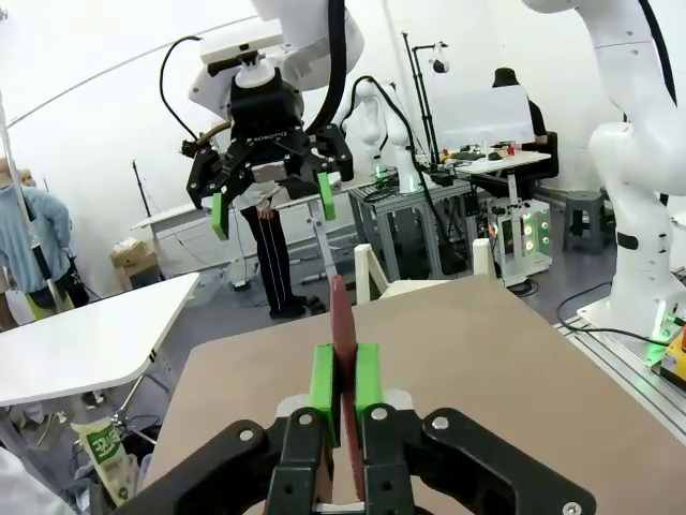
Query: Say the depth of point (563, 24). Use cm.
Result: About 246.4 centimeters.
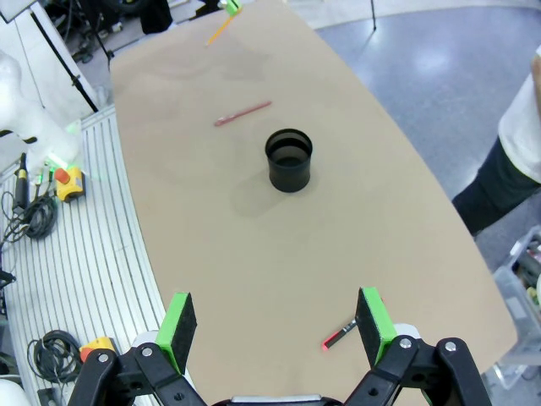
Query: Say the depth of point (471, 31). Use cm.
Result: About 217.7 centimeters.
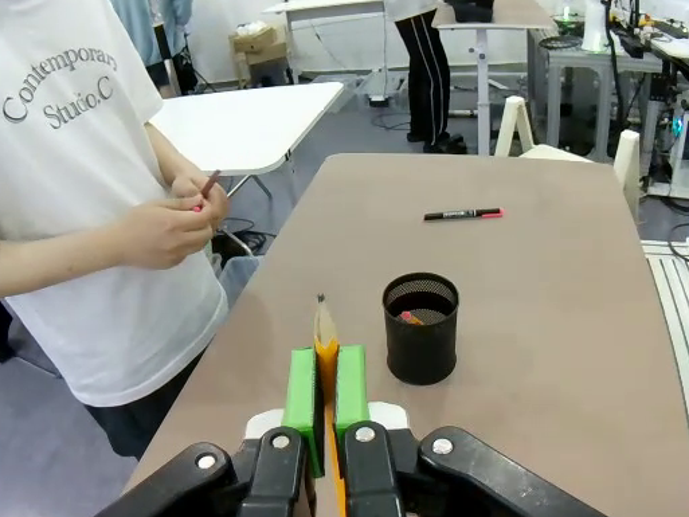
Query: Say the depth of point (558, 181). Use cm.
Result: About 84.9 centimeters.
